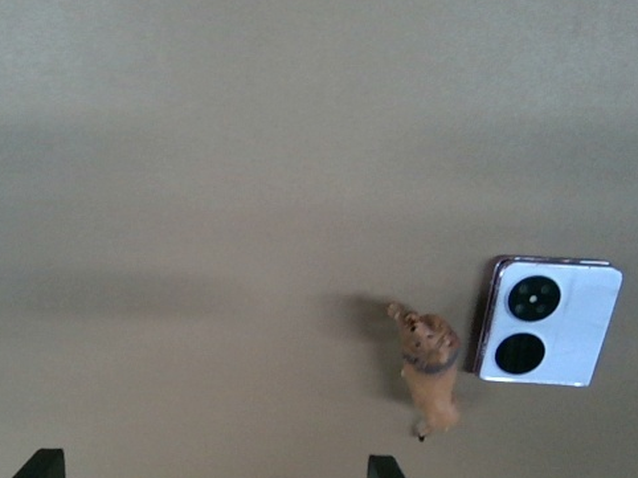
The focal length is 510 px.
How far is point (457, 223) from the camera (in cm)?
32.7
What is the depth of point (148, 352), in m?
0.383
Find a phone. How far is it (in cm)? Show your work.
Location: (549, 305)
Endpoints: (485, 309), (606, 330)
Size in pixels = √((606 − 485)² + (330 − 309)²) = 123 px
True size ≈ 7.8 cm
Depth = focal length × true size / size in pixels = 510 × 7.8 / 123 = 32.3 cm
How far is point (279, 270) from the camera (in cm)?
35.0
